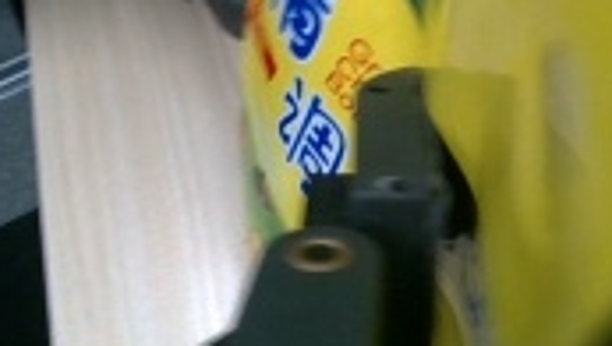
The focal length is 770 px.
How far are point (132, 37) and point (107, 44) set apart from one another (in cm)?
1.1

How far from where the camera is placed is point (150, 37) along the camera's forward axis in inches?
12.58

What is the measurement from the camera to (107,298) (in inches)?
10.48

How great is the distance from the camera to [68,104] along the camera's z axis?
316mm

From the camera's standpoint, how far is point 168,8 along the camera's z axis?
1.063ft

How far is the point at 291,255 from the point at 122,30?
0.902 ft

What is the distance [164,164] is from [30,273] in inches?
6.20

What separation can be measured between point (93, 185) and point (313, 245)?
23.1 centimetres

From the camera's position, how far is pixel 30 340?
0.39 metres

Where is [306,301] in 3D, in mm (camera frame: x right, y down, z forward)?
(0, 10, 66)

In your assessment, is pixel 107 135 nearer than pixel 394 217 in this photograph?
No

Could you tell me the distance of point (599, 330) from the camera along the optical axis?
0.07 meters

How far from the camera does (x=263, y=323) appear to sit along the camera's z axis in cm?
6.4

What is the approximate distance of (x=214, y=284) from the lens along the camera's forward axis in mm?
255

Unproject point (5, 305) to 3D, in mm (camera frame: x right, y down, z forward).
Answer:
(-146, 64, 400)

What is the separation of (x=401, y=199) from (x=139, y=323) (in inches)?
7.66

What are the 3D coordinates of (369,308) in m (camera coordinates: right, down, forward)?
(0.005, 0.011, 0.065)

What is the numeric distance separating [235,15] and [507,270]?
0.431ft

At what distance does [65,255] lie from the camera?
0.918 feet
